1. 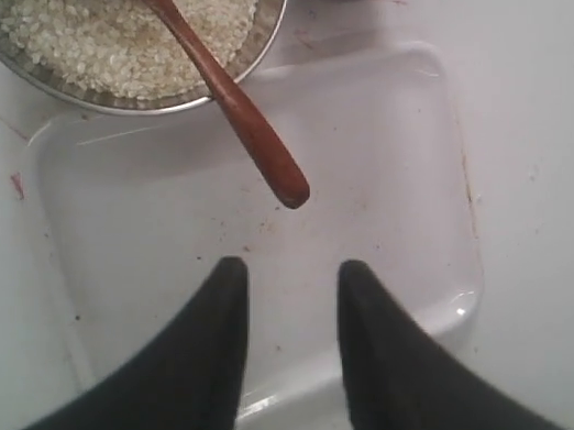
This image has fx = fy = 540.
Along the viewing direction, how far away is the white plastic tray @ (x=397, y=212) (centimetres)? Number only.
36.9
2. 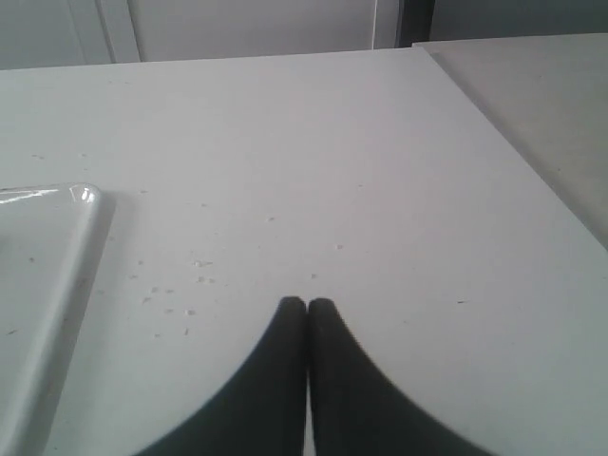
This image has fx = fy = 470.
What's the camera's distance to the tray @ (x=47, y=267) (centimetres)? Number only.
36.5
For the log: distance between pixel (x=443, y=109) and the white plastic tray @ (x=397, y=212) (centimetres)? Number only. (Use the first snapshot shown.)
8.1
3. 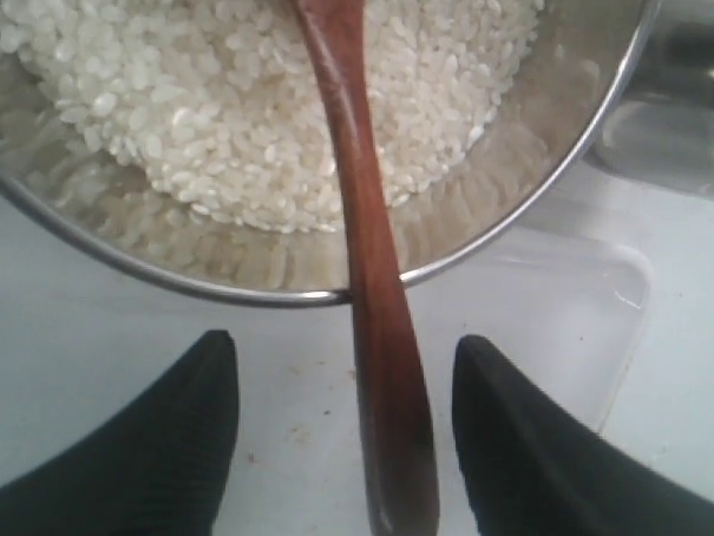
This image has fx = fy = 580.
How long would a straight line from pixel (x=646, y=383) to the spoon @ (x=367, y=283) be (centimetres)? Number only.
25.0
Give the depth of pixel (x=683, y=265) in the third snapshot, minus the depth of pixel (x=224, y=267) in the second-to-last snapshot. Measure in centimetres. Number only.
-8.4
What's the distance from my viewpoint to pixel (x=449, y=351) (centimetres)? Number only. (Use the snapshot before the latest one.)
30.1
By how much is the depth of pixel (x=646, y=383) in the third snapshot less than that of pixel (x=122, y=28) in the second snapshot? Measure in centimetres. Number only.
64.6
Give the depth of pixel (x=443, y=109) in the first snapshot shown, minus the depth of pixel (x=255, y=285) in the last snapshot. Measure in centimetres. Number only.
26.5
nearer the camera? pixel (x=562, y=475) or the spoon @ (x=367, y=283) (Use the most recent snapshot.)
pixel (x=562, y=475)
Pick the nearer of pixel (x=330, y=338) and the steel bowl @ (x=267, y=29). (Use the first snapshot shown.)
steel bowl @ (x=267, y=29)
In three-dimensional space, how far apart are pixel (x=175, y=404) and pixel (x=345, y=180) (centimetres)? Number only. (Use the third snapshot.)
4.9
